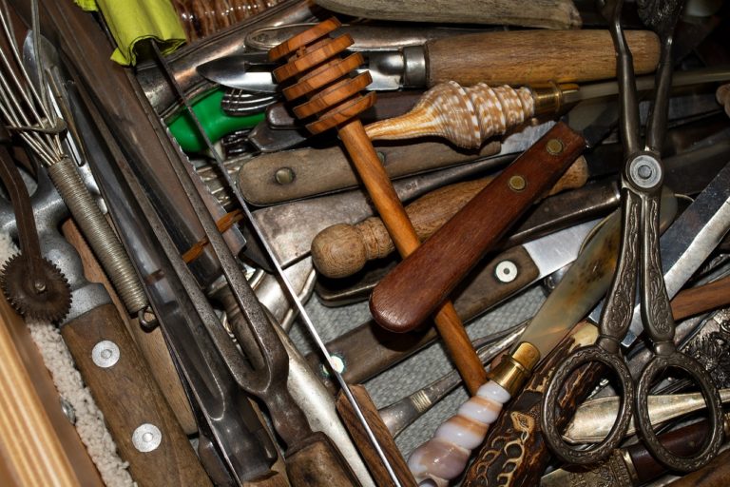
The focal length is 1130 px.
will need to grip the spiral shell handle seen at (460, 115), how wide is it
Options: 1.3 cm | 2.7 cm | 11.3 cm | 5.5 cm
2.7 cm
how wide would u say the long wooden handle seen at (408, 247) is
0.8 cm.
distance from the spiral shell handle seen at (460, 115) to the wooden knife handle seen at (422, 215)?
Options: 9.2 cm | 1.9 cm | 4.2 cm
4.2 cm
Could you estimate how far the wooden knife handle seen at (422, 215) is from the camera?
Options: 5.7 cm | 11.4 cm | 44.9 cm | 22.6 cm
44.9 cm
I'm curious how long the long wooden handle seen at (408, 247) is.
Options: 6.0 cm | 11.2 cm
11.2 cm
